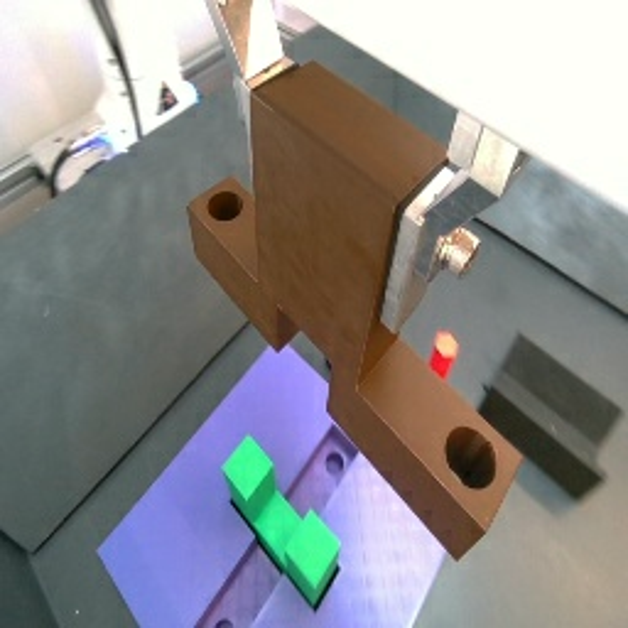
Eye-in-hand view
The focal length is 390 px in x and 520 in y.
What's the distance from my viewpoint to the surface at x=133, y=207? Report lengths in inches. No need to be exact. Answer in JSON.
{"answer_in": 17}
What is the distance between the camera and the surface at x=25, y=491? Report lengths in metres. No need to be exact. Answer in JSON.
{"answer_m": 0.37}
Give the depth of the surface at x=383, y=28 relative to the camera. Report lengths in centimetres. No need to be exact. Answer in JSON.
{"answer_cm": 8}
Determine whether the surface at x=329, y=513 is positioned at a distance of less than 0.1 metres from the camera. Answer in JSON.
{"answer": false}
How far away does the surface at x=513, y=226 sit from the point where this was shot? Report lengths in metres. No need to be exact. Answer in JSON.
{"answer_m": 0.57}
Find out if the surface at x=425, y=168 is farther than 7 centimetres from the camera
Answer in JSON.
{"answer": true}
